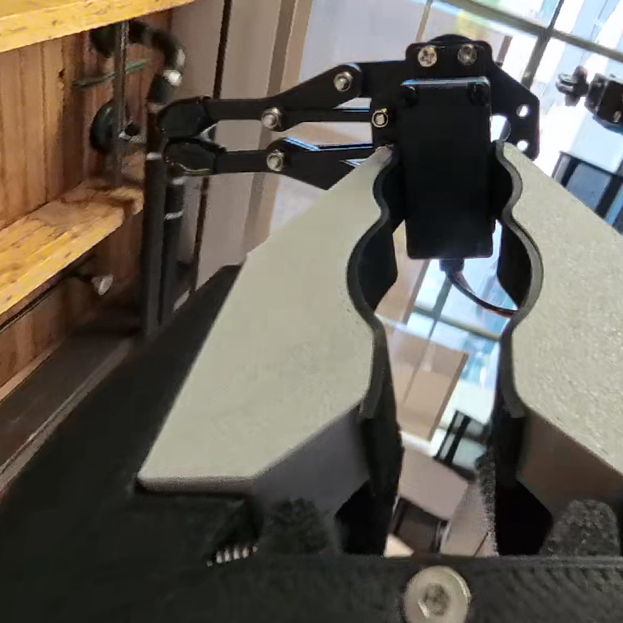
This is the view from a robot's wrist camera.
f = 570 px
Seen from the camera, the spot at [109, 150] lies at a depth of 3.642 meters.
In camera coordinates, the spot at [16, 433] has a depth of 3.719 meters.
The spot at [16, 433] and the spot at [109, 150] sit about 1.593 meters from each other.
